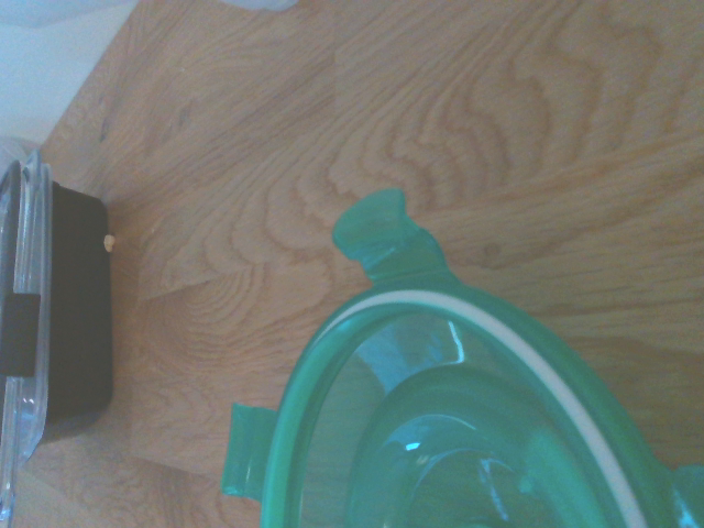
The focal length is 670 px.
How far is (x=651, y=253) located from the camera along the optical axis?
135 mm

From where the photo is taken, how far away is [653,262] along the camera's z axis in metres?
0.13

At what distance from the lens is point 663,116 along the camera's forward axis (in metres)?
0.14

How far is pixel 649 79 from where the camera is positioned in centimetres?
13.9

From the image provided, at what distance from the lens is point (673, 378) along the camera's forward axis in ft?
0.42

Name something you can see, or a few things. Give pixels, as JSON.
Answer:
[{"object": "lid", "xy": [441, 429]}]

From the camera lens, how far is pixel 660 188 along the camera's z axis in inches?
5.30

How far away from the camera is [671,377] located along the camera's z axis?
0.13 metres
